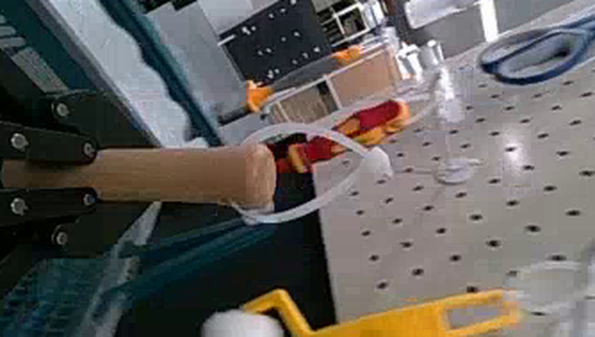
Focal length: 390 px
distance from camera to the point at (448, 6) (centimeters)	42
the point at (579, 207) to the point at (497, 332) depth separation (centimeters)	4
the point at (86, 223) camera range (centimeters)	11
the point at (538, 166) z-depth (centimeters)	31
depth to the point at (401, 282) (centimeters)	28
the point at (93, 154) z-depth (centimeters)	11
